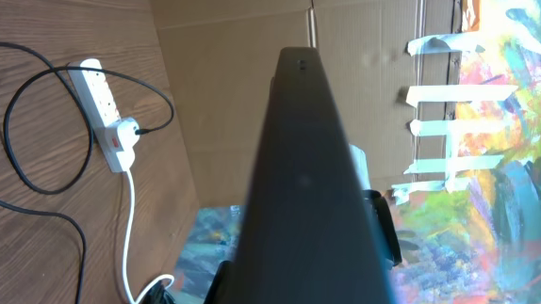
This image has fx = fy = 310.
How far away from the viewer does the spot at (361, 106) sit? I need it in inches. Roughly is fine. 37 in
How far away from the viewer does the spot at (213, 161) sit? I need it in inches. Roughly is fine. 40 in
How far away from the viewer does the spot at (220, 170) sit? I need it in inches. Roughly is fine. 41 in
